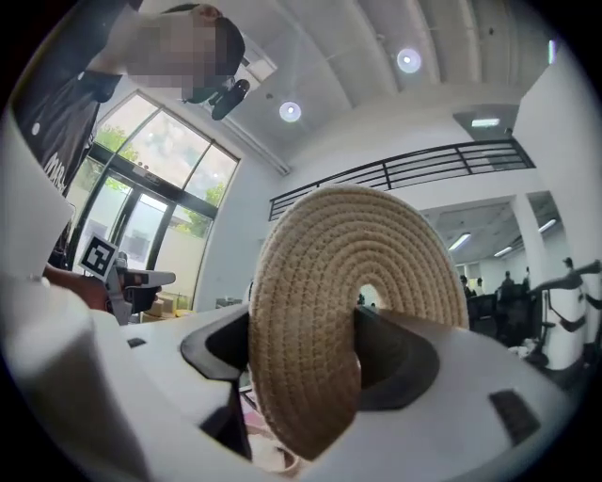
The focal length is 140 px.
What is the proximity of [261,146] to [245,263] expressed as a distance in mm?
3248

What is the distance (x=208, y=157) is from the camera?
2984mm

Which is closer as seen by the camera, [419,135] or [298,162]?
[419,135]

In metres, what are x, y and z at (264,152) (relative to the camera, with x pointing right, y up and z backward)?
(-1.197, 2.549, -3.774)

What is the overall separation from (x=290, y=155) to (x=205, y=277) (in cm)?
442.6

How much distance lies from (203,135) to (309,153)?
3.069 metres

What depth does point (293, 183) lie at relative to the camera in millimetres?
4031

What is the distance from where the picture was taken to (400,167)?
7.450 feet

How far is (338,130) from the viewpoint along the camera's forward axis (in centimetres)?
353.6

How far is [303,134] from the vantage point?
4.304 meters

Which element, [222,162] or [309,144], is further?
[309,144]

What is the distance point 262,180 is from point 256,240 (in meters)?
1.884

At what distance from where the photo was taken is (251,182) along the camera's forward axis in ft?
12.195

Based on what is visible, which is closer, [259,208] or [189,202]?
[189,202]

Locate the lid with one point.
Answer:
[319, 311]

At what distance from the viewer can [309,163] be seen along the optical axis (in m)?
3.842

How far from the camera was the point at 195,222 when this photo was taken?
8.756ft

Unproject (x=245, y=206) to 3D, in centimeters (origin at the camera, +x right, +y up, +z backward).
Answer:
(-154.9, 79.8, -346.3)
